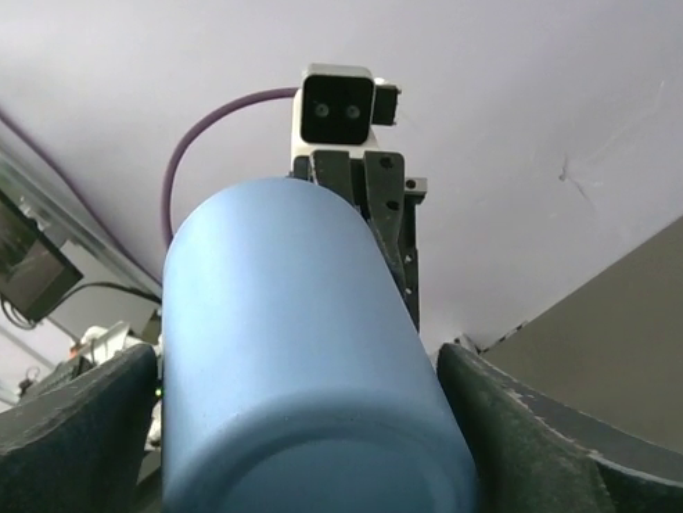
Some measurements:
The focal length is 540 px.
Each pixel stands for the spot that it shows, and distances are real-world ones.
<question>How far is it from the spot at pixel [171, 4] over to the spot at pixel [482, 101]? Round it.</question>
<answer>41 cm</answer>
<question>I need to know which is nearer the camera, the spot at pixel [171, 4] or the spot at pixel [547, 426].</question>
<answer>the spot at pixel [547, 426]</answer>
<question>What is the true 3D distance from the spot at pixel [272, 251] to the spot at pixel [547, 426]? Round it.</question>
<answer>8 cm</answer>
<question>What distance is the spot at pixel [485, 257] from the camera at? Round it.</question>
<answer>82 cm</answer>
